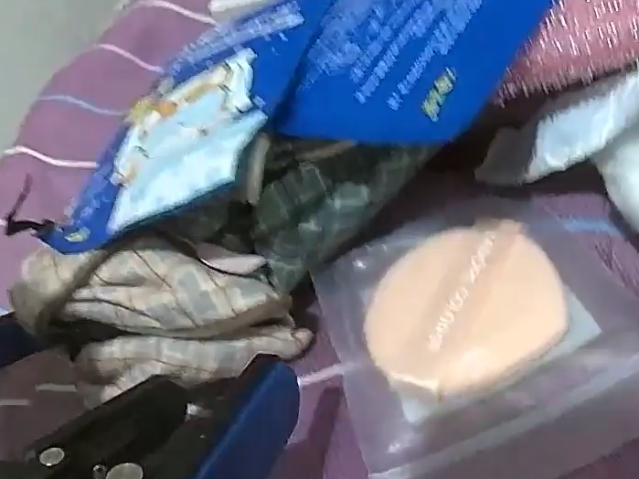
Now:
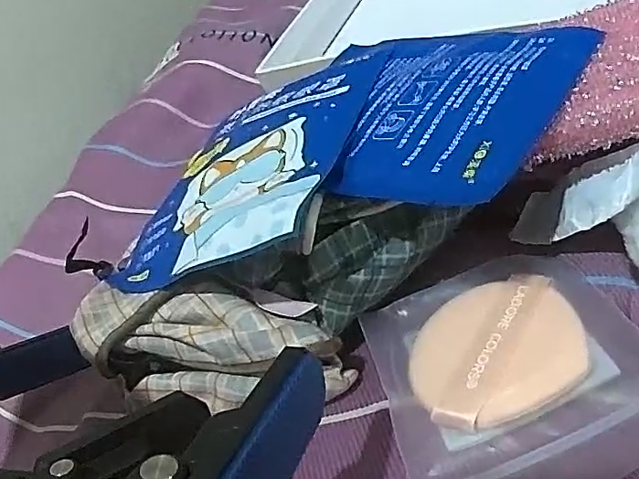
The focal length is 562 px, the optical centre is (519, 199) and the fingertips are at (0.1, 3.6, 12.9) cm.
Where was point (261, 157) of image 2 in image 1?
[204, 96]
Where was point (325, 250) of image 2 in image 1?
[272, 197]
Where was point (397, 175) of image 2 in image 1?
[351, 111]
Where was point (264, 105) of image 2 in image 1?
[213, 42]
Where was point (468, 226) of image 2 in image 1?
[431, 167]
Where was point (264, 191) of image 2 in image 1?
[206, 134]
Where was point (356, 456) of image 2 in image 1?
[306, 430]
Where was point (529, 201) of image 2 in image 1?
[498, 137]
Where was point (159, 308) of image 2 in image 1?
[97, 269]
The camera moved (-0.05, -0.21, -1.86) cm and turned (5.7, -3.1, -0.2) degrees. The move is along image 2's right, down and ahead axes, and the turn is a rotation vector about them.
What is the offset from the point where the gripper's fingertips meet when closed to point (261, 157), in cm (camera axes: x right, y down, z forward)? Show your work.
In image 1: (204, 96)
Lens distortion: too large to triangulate
Depth by eye ≈ 17.9 cm
Right of the camera ≈ -8.9 cm
Down from the camera ≈ -1.5 cm
Offset = (right, down, depth) - fingertips = (-8.9, -1.5, 17.9) - (0.1, 3.6, 12.9) = (-9.0, -5.1, 5.0) cm
Would closing now pinch that exact spot? no
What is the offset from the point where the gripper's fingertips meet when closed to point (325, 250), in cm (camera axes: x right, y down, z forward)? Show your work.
In image 1: (272, 197)
Lens distortion: too large to triangulate
Depth by eye ≈ 16.3 cm
Right of the camera ≈ -5.9 cm
Down from the camera ≈ 1.5 cm
Offset = (right, down, depth) - fingertips = (-5.9, 1.5, 16.3) - (0.1, 3.6, 12.9) = (-6.0, -2.1, 3.4) cm
Would closing now pinch that exact spot? no
